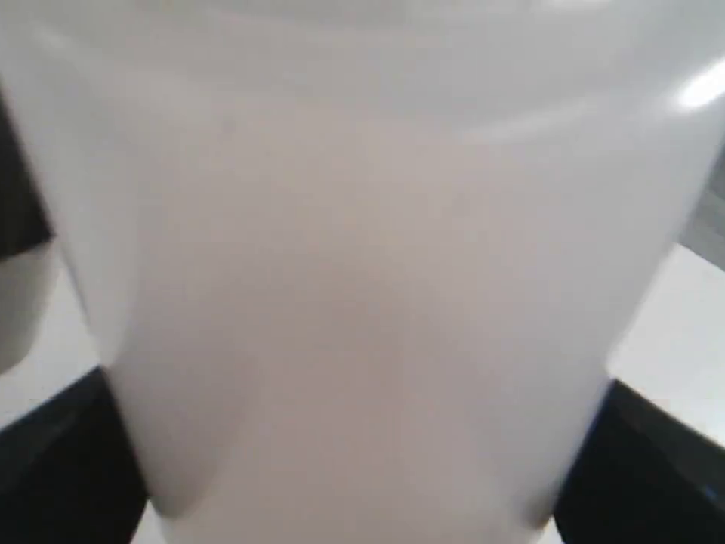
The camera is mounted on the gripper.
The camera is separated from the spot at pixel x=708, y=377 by 0.518 meters.
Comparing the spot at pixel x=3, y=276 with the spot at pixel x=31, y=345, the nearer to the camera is the spot at pixel x=3, y=276.
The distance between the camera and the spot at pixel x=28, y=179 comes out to 0.267 meters.
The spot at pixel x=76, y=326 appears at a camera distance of 0.347 meters.
